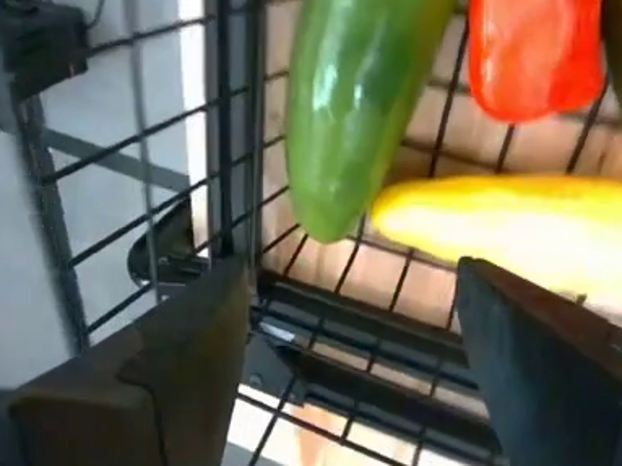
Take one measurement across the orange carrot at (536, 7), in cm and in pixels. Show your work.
Physical span ≈ 3.5 cm
Edges: (470, 7), (601, 7)
Span in pixels = 601 - 470 = 131 px
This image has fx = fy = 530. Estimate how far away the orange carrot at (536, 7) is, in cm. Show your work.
Depth = focal length × physical span / span in pixels = 530 × 3.5 / 131 = 14.2 cm
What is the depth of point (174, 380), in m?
0.064
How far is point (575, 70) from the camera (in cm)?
15.2
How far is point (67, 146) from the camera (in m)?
1.532
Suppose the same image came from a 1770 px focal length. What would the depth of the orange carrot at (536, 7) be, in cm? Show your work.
Depth = focal length × physical span / span in pixels = 1770 × 3.5 / 131 = 47.3 cm
